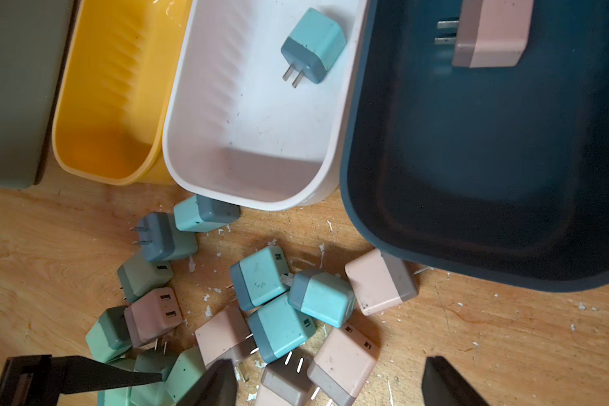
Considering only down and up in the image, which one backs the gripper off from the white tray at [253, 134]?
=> down
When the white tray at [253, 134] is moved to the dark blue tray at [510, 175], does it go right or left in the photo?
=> right
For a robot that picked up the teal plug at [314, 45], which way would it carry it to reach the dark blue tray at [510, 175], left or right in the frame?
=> right
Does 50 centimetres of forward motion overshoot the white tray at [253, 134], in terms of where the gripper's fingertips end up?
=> yes
